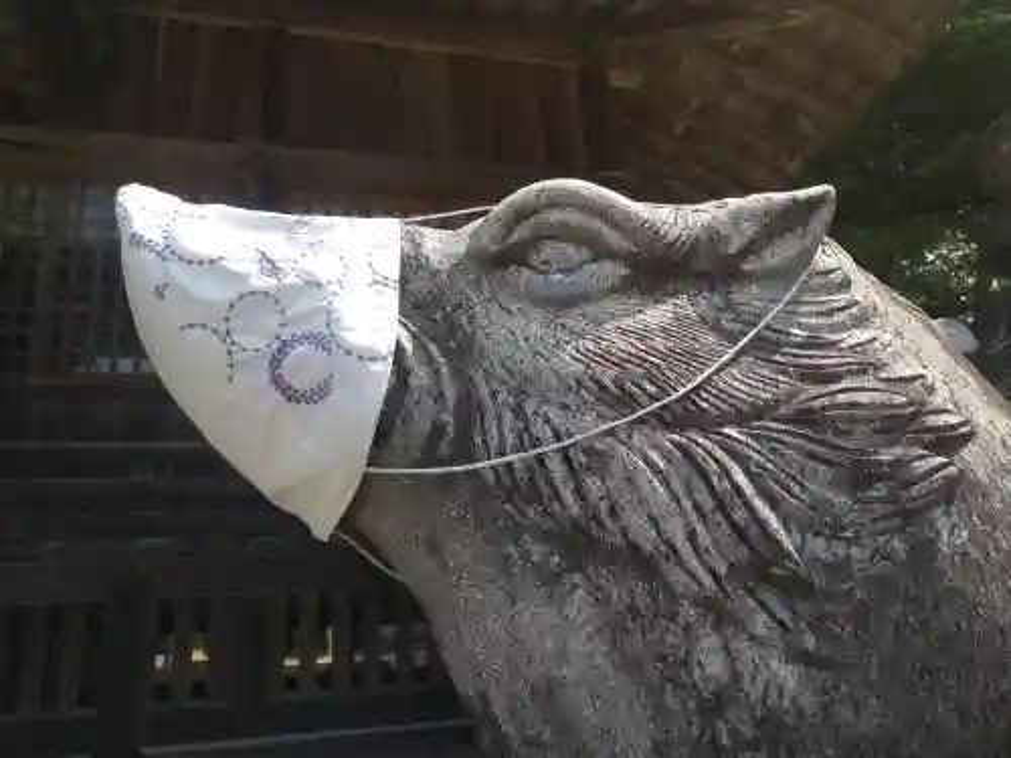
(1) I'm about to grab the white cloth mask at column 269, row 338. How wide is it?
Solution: Around 18 cm.
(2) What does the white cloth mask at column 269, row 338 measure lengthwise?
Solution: Around 25 cm.
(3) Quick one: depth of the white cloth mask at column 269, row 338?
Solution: Around 122 cm.
